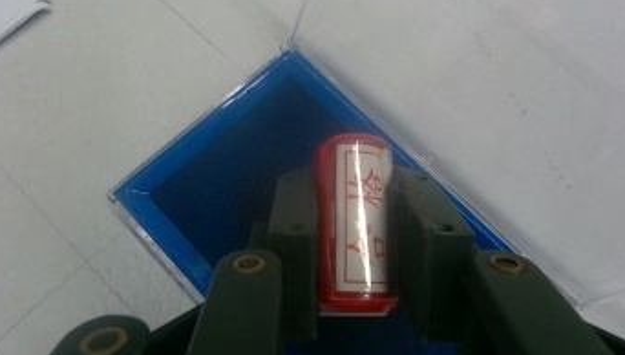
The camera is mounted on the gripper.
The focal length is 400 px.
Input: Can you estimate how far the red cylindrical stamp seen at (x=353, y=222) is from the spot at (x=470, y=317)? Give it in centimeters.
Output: 3.1cm
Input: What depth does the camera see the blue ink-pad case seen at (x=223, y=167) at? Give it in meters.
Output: Looks like 0.137m.
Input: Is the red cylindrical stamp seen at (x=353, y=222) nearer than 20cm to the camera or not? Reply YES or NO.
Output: YES.
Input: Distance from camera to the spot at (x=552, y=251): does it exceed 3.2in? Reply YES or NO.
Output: YES.
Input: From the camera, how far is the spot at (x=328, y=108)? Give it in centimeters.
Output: Maybe 14.6cm.
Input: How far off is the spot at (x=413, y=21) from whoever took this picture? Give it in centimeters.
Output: Around 17.7cm.
